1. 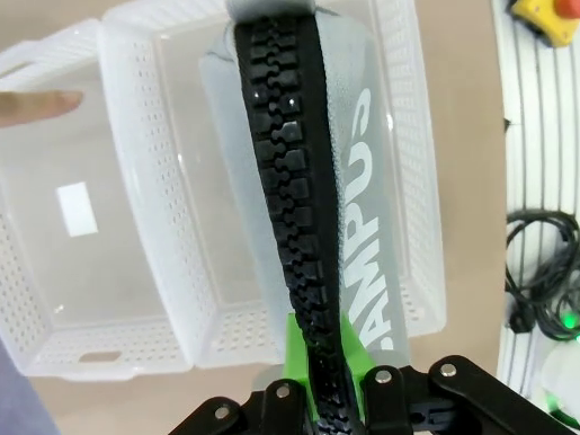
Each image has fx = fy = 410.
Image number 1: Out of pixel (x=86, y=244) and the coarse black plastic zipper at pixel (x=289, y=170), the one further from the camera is pixel (x=86, y=244).
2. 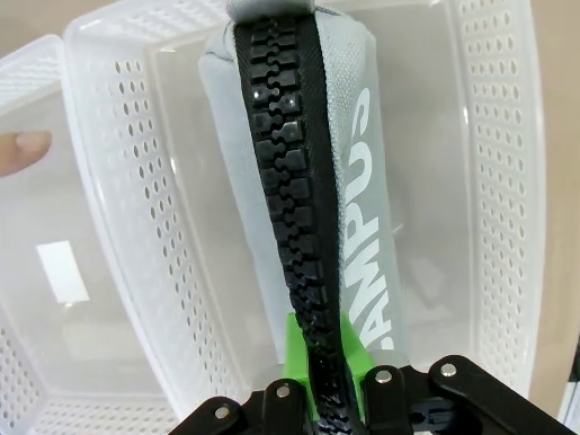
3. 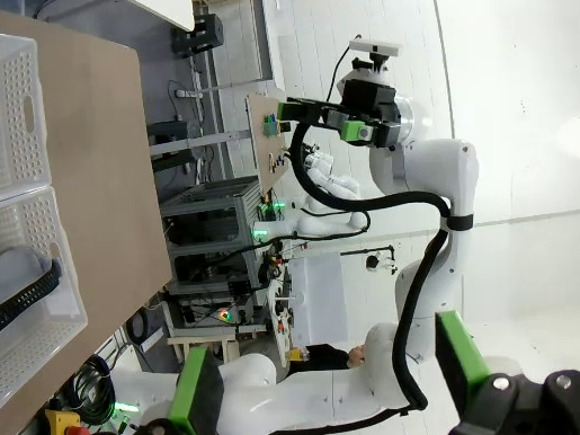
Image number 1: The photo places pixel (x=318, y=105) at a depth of 11 cm.
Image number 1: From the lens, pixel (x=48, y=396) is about 45 cm away.
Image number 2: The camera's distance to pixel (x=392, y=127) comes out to 24 cm.
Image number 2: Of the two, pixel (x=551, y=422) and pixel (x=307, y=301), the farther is pixel (x=307, y=301).
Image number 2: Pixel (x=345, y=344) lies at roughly 12 cm from the camera.
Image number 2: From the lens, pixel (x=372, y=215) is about 15 cm away.
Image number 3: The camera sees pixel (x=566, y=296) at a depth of 361 cm.
